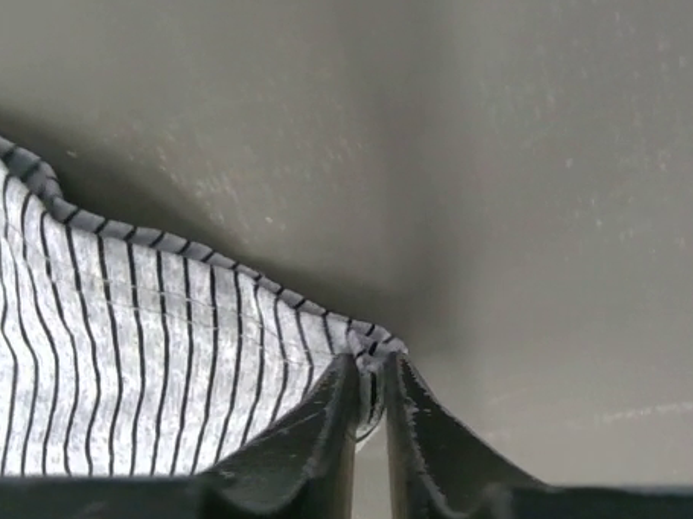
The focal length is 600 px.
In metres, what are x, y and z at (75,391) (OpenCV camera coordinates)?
(-0.076, 0.037, 0.170)

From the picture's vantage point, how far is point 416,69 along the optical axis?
125 mm

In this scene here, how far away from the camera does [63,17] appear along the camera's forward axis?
0.14 metres

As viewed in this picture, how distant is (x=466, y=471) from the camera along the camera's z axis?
0.252 ft

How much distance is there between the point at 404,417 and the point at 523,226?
5.8cm

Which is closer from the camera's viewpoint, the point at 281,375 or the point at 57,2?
the point at 57,2

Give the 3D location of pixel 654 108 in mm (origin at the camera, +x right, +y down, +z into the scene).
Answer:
(63, -31, 120)

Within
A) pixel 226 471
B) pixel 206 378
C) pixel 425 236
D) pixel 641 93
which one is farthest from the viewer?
pixel 206 378

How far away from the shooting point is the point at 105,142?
5.71 inches

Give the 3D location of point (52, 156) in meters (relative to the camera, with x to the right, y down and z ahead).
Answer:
(-0.071, -0.025, 0.149)

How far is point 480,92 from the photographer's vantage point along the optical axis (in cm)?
12.5

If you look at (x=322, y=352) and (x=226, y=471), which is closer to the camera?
(x=226, y=471)

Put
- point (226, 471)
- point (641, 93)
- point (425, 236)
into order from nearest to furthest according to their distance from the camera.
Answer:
1. point (226, 471)
2. point (641, 93)
3. point (425, 236)

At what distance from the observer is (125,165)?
0.15 m

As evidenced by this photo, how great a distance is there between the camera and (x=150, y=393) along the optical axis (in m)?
0.17

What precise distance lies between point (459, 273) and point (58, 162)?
3.96 inches

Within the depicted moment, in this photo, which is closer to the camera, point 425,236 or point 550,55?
point 550,55

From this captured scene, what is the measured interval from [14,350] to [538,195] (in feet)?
0.48

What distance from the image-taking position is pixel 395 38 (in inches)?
4.87

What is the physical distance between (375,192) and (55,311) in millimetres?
92

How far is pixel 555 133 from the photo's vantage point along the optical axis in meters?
0.12

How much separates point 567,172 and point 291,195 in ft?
0.20

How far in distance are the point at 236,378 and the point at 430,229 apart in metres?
0.07
